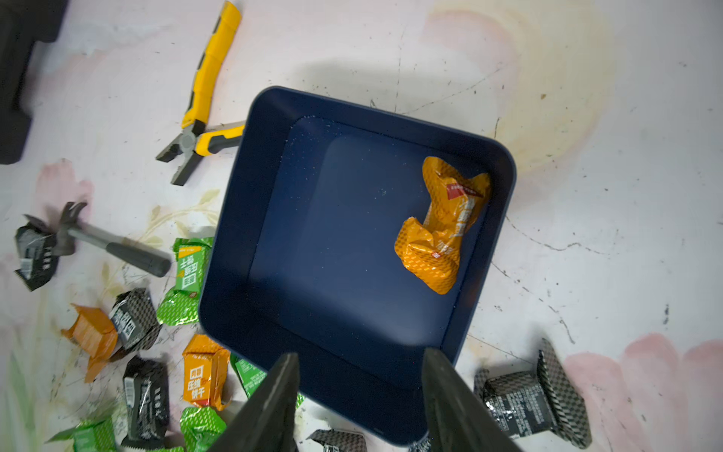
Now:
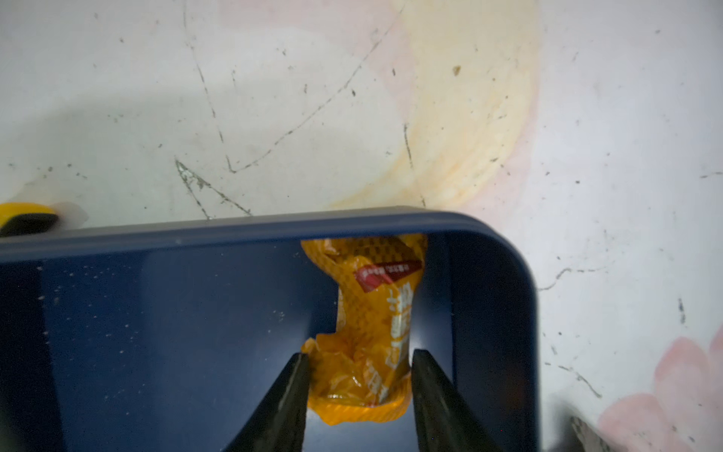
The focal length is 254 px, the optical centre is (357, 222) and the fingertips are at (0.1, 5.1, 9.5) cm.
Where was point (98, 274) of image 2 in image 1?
[312, 139]
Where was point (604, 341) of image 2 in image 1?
[591, 305]
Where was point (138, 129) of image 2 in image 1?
[360, 80]
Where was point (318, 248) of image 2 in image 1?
[431, 166]
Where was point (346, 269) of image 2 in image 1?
[442, 182]
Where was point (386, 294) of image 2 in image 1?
[459, 202]
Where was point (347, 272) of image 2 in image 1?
[442, 183]
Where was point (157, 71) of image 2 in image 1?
[380, 55]
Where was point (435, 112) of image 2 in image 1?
[520, 116]
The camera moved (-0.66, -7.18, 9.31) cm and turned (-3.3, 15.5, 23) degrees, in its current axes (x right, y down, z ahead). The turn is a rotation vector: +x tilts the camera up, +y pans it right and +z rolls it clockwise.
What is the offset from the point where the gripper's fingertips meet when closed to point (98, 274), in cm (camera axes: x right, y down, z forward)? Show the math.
Match in image 1: (312, 139)
Lens distortion: small, but non-square pixels can throw off triangulation
Depth by eye ≈ 11.3 cm
Right of the camera = (x - centre x) × depth / focal length = (98 - 357) × 11.3 / 254 = -11.5 cm
Down from the camera = (y - centre y) × depth / focal length = (274 - 222) × 11.3 / 254 = 2.3 cm
From the fingertips = (right, down, depth) - fingertips = (-11.5, 2.3, 11.3) - (0.1, 5.1, 9.5) = (-11.6, -2.8, 1.8) cm
Between the fingers? no
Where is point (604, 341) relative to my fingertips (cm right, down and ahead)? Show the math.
Match in image 1: (591, 305)
Lens distortion: small
With the camera's turn undone = (591, 305) rotated by (3.3, -15.5, -23) degrees = (495, 209)
Shift in y = 209 - 341 = -132 px
Pixels from centre = 209 - 222 = -13 px
Depth = (focal length × move down - pixels from centre × move ahead) / shift = (254 × (-7.18) - (-13) × 9.31) / (-132) = (-1823.72 - (-121.03)) / (-132) = -1702.69 / (-132) = 12.9 cm
Right of the camera ≈ 12.6 cm
Down from the camera ≈ 5.7 cm
From the fingertips = (right, down, depth) - fingertips = (12.6, 5.7, 12.9) - (0.1, 5.1, 9.5) = (12.5, 0.6, 3.4) cm
Between the fingers? no
